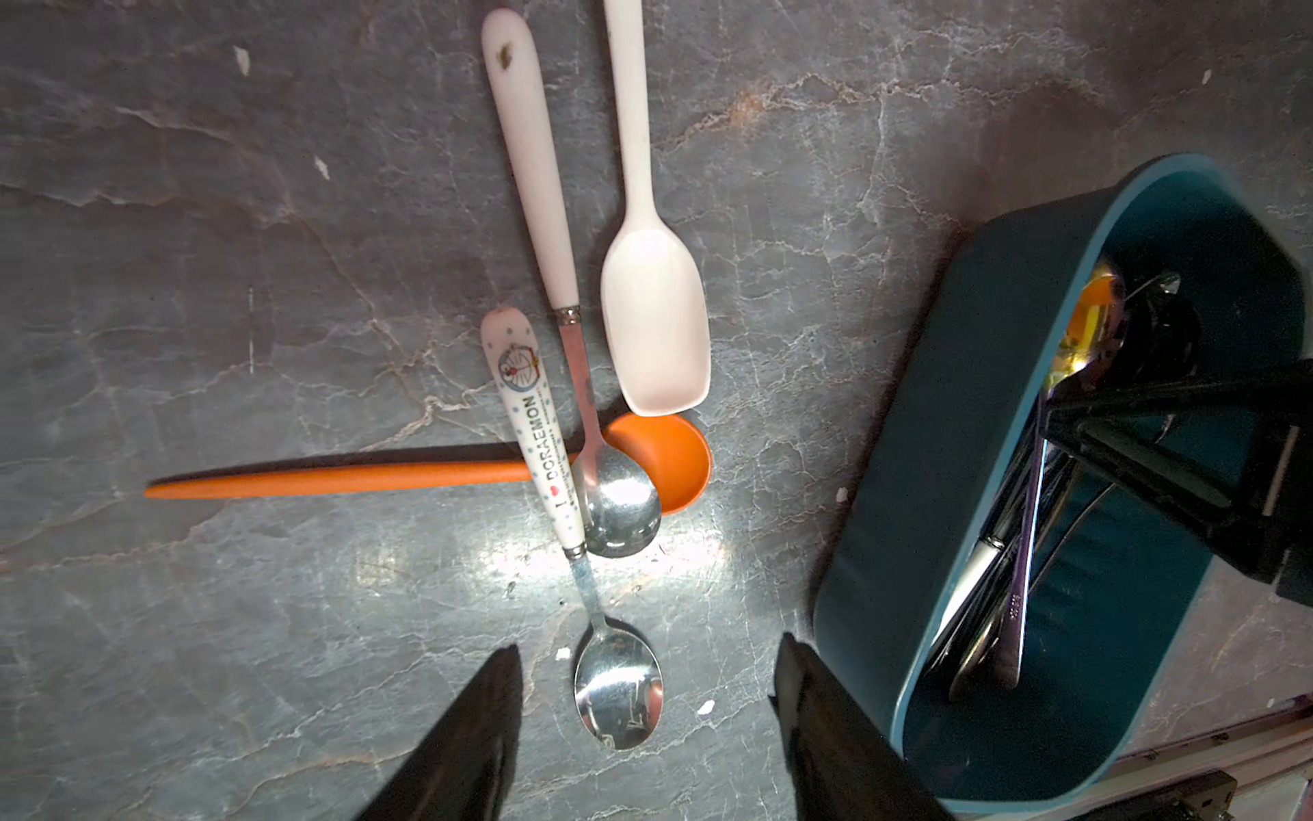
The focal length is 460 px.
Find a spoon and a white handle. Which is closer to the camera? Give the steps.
Spoon: at (654, 303), depth ≈ 16.3 cm
White handle: at (513, 349), depth ≈ 13.8 cm
Comparison: 13.8 < 16.3
Closer to the camera: white handle
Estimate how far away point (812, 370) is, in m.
0.202
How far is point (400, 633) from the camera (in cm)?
17.0
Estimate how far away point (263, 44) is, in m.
0.127
